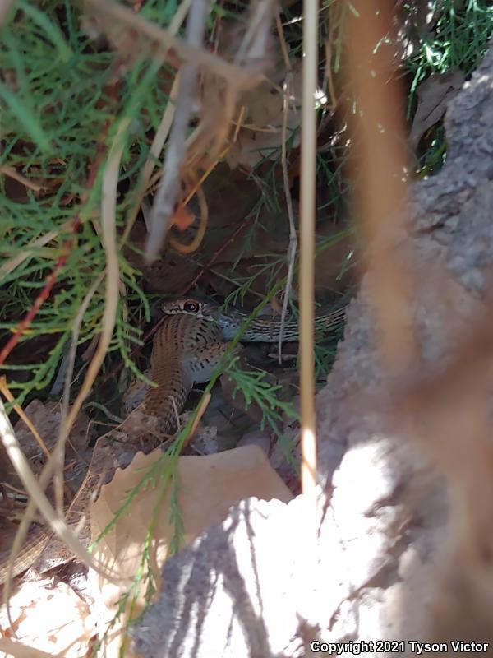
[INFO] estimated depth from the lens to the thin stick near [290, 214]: 0.48 meters
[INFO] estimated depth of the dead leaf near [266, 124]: 0.54 meters
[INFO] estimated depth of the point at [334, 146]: 0.57 meters
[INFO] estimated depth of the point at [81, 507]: 0.55 meters
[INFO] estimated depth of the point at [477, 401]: 0.39 meters
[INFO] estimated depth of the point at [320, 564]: 0.40 meters
